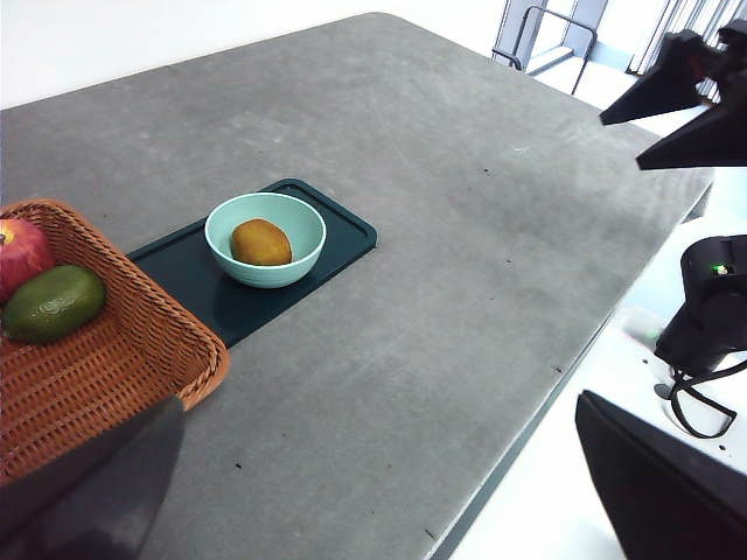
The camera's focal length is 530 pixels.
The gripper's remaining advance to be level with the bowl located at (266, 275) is 38 cm.
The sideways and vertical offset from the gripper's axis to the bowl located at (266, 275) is 11 cm to the left and 11 cm down.
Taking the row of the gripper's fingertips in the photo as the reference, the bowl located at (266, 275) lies above it.
